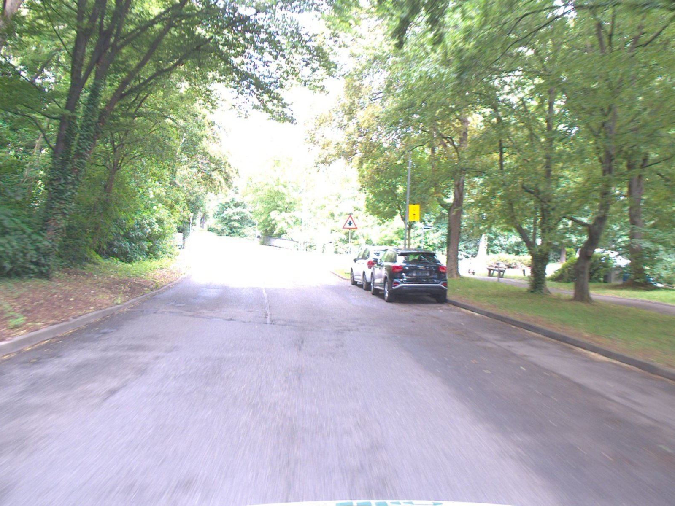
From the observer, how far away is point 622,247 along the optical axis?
31035 mm

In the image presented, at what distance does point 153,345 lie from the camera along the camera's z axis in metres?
10.7

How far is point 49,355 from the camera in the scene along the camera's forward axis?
958 centimetres

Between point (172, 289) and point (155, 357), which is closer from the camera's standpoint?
point (155, 357)

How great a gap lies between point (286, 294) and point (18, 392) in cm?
1494

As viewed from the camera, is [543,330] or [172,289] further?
[172,289]

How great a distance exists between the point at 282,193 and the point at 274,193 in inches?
105

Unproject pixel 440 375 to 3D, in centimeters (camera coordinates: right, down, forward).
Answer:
(128, 145, 841)

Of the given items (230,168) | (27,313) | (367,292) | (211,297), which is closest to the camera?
(27,313)

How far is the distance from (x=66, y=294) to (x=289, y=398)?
396 inches

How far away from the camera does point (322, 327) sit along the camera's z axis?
13.7m

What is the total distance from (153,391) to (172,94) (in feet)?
56.2

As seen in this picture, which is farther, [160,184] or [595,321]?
[160,184]

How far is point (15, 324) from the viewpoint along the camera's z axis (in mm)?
11100

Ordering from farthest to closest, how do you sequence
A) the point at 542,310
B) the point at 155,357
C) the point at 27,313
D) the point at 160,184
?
the point at 160,184
the point at 542,310
the point at 27,313
the point at 155,357

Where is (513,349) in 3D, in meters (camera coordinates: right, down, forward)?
(2.81, 1.47, 10.81)

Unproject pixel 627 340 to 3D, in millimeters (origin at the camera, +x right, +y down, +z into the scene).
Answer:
(4711, 1360, 10982)

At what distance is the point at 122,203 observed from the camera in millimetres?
27264

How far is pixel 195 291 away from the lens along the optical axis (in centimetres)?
2257

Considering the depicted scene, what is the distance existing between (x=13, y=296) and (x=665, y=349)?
11433 mm

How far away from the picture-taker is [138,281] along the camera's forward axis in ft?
77.4

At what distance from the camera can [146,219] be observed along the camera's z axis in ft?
98.5

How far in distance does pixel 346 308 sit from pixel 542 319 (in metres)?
5.23
